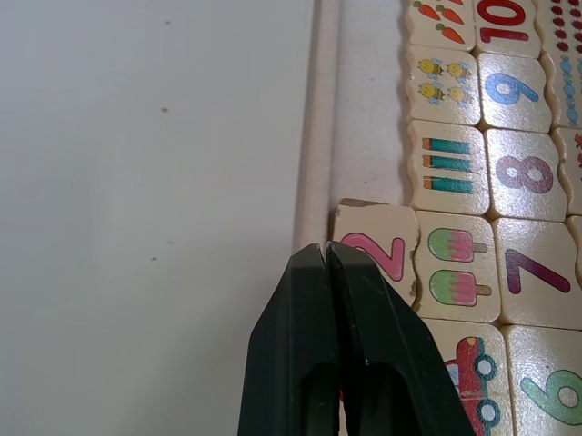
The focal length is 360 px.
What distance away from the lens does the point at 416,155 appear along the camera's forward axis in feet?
0.420

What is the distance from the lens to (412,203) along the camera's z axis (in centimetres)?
12.3

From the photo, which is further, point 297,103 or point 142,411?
point 297,103

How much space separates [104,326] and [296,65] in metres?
0.116

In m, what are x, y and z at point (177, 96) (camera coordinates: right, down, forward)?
(-0.043, -0.046, 0.136)

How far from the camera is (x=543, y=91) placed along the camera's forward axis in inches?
5.54

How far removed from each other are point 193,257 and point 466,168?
0.327 feet

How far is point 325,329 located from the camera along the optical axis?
63 millimetres

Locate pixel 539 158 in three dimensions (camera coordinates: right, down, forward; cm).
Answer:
(9.1, -2.2, 13.0)

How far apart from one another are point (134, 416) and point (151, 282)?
38 mm

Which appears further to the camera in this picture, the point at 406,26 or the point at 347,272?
the point at 406,26

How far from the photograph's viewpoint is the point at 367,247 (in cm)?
11.6

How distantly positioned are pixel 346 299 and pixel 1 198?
0.121m

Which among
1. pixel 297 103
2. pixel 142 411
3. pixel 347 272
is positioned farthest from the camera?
pixel 297 103

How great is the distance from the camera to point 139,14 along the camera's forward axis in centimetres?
14.7

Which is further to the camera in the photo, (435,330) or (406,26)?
(406,26)

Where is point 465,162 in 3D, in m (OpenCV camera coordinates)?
(0.062, -0.020, 0.128)

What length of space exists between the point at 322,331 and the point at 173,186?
8.3 cm

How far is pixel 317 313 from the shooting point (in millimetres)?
67

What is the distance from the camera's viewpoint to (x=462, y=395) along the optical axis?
0.340 ft

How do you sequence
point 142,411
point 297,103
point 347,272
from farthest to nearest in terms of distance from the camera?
point 297,103
point 142,411
point 347,272

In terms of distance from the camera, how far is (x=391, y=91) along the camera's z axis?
5.50 inches
